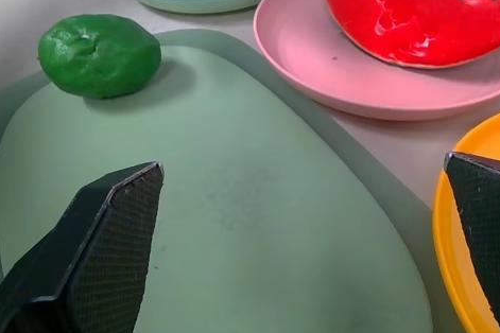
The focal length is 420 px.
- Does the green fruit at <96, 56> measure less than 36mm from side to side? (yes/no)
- No
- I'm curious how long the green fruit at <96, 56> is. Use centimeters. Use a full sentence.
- The maximum extent of the green fruit at <96, 56> is roughly 7.1cm.
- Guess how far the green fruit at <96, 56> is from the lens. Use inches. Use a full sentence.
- Looking through the camera, the green fruit at <96, 56> is about 9.6in away.
